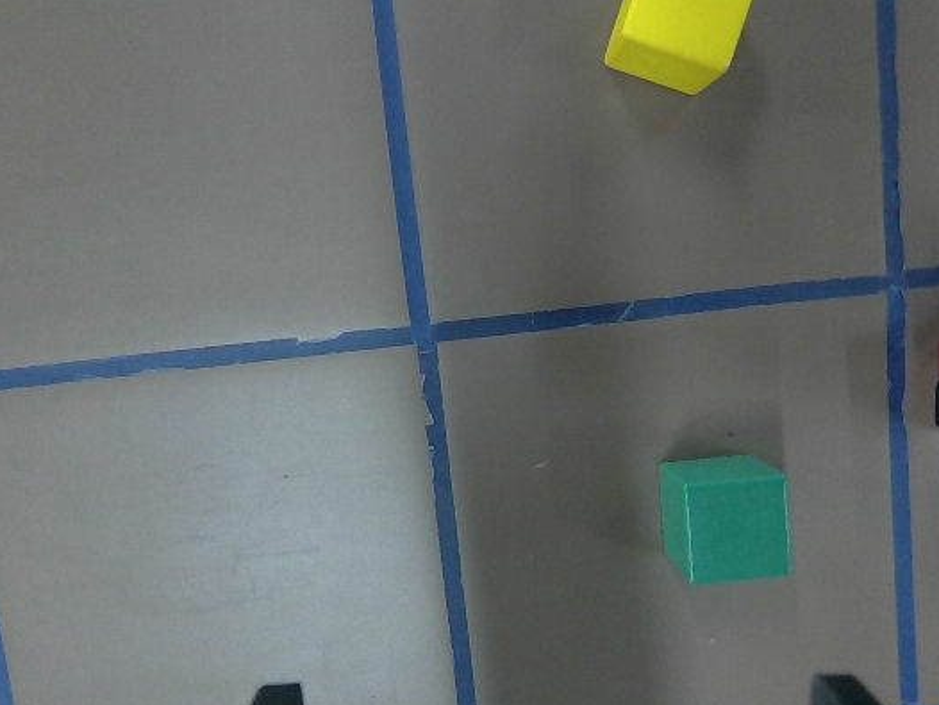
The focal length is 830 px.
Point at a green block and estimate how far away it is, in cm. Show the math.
Pixel: (723, 518)
Opposite edges: (661, 523), (789, 516)
Apparent span = sqrt((789 - 661)**2 + (523 - 516)**2) = 128 px
True span ~ 6.3 cm
Depth = focal length * true span / apparent span = 830 * 6.3 / 128 = 40.9 cm
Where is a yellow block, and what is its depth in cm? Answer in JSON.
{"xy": [682, 24], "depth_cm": 35.4}
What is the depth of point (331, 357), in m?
0.414
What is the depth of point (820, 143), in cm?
41.0
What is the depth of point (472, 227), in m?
0.409
